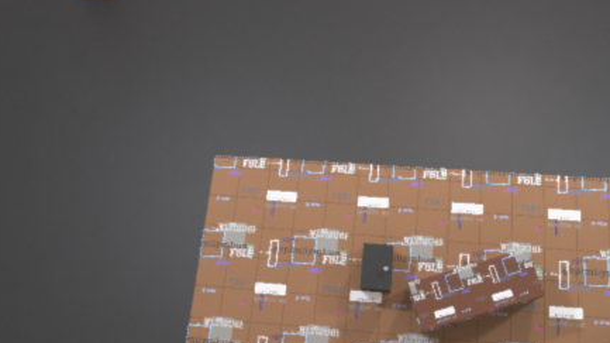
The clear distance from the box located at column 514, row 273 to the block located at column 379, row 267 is 0.025 m.
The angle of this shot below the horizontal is 71 degrees.
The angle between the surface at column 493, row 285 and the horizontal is 0 degrees.
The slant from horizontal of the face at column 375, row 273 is 0 degrees.
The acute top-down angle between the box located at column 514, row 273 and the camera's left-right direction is 14 degrees.
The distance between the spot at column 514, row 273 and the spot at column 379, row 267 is 0.200 m.
